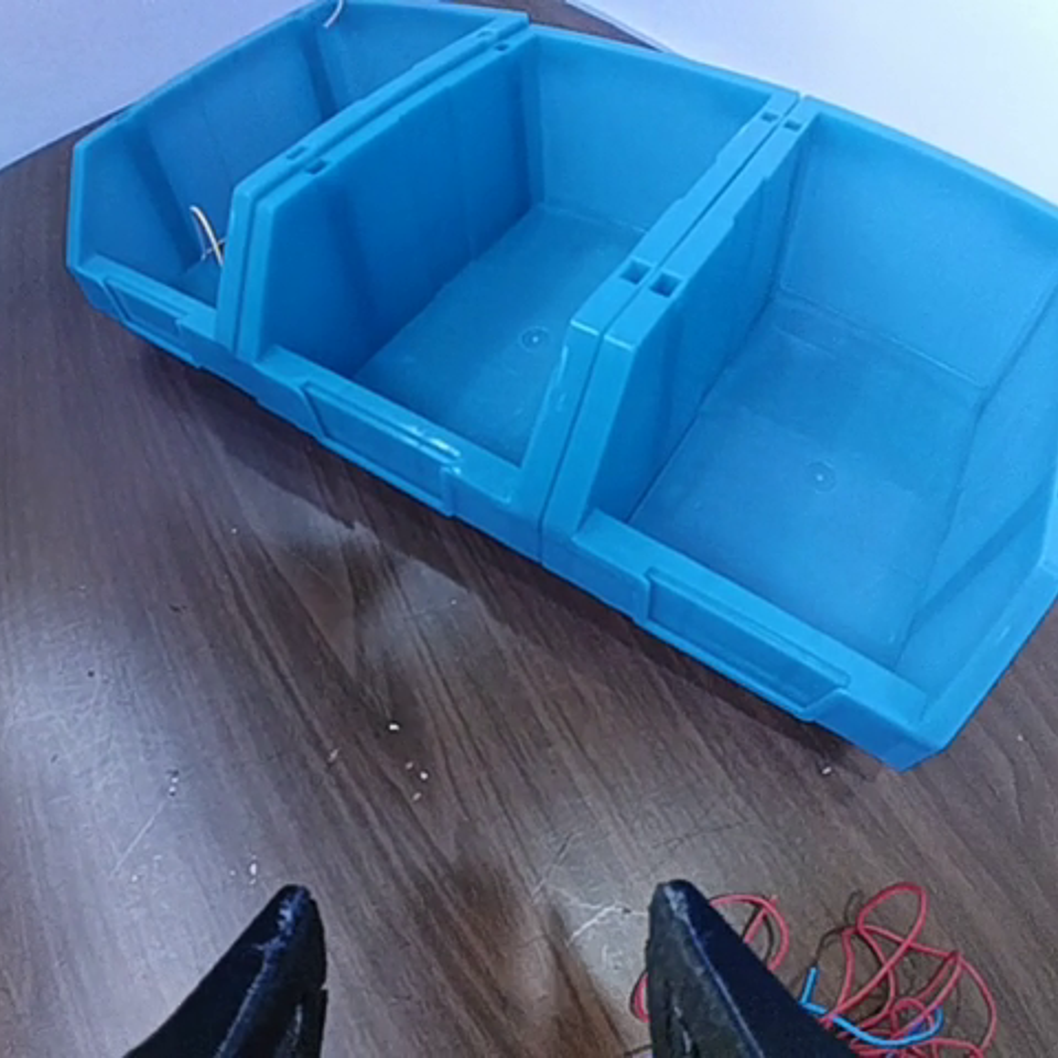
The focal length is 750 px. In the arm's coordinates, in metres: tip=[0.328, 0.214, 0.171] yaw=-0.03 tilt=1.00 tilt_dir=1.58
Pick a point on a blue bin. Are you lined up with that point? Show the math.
Blue bin: at (823, 479)
Spot straight below the gripper: (516, 947)
Gap right in the image ≈ 0.144 m
Gap up in the image ≈ 0.178 m
Image right, in the arm's axes = (cos(yaw), sin(yaw)) = (cos(-0.03), sin(-0.03)) = (1.000, -0.030)
Image up, in the arm's axes = (-sin(yaw), cos(yaw)) = (0.030, 1.000)
Move = gap right × image right + gap up × image up = 0.144 × (1.000, -0.030) + 0.178 × (0.030, 1.000) = (0.149, 0.174) m
New position = tip + move = (0.328, 0.214) + (0.149, 0.174) = (0.477, 0.388) m
Length of the move = √(0.149² + 0.174²) = 0.229 m
Lined up (within 0.02 m)? 0.229 ≥ 0.02, so no
